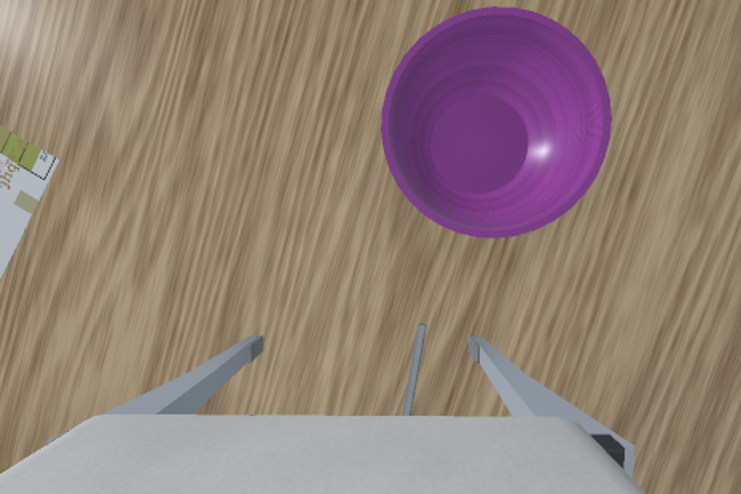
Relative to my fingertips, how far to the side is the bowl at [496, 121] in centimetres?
right by 6.2 cm

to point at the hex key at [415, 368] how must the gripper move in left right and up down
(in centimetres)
right by 2.4 cm / down by 1.5 cm

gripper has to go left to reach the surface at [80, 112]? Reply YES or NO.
YES

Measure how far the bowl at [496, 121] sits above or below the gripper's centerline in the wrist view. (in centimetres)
up by 10.4 cm

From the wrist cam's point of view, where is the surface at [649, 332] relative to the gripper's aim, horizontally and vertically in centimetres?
right by 13.8 cm / up by 0.4 cm

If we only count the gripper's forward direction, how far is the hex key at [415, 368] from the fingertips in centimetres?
0.6 cm

